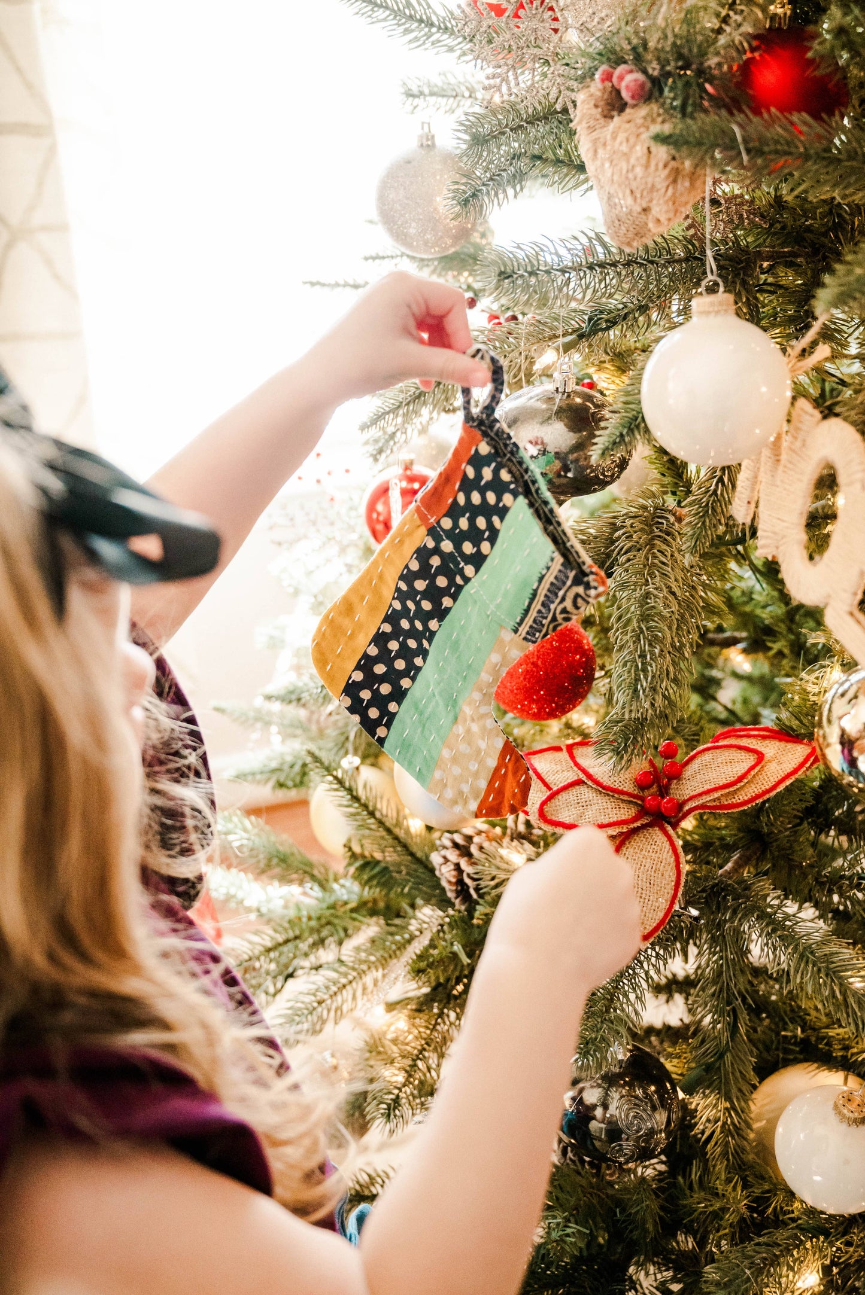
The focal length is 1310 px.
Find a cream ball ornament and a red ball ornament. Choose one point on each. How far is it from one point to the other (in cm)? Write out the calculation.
Cream ball ornament: at (715, 386), depth ≈ 69.0 cm
Red ball ornament: at (789, 75), depth ≈ 68.3 cm
Gap in the image plane ≈ 16.4 cm
Depth gap = 69.0 - 68.3 = 0.7 cm
Straight-line distance = sqrt(gap in the image plane^2 + depth gap^2) = sqrt(16.4^2 + 0.7^2) = 16.4 cm
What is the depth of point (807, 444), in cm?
71.6
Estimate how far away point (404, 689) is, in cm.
85.2
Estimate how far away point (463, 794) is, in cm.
86.1
